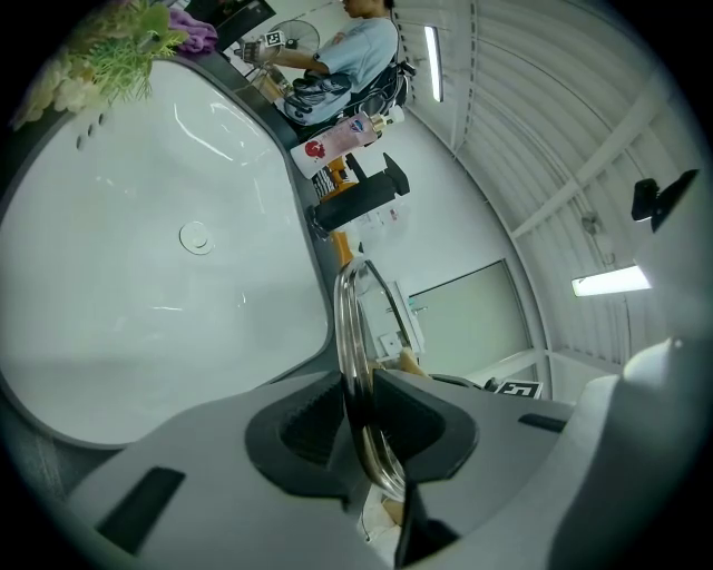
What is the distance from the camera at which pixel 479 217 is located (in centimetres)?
232.4

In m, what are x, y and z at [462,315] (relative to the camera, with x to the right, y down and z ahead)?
(1.681, 0.425, 2.405)

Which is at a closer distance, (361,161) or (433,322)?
(433,322)

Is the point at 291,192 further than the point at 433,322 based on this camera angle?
No

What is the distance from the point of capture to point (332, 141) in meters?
0.280

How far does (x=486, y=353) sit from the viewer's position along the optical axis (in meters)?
2.240

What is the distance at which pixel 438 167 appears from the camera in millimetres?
2534

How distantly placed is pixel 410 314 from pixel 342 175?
300.6cm

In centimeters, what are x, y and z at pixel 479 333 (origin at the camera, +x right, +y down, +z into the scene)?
(196.1, 71.4, 230.6)

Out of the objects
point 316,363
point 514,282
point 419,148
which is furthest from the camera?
point 419,148

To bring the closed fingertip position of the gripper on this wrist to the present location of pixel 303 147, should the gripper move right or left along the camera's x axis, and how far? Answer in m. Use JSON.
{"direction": "left", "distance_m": 0.121}

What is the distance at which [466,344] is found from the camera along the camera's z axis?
235.7 centimetres

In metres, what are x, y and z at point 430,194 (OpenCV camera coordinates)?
(1.278, -1.648, 2.566)

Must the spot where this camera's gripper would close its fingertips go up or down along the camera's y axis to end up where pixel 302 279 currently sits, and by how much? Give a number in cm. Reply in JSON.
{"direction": "up", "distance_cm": 6.4}

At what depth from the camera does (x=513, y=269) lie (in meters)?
2.162

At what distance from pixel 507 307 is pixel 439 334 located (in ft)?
4.041

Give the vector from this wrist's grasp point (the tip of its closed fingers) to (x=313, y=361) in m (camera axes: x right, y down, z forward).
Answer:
(-0.055, 0.025, 0.062)

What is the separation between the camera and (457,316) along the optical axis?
2430mm

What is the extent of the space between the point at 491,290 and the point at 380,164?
3.058 meters

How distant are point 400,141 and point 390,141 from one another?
20.9 cm

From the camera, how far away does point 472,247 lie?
93.20 inches

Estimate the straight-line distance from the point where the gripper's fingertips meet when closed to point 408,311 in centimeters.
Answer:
212.9

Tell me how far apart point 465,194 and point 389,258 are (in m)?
1.784

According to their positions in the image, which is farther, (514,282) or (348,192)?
(514,282)

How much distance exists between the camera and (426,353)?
99.93 inches

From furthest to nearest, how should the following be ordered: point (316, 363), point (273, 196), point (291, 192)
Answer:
point (291, 192), point (273, 196), point (316, 363)

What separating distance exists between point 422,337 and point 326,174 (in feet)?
10.696
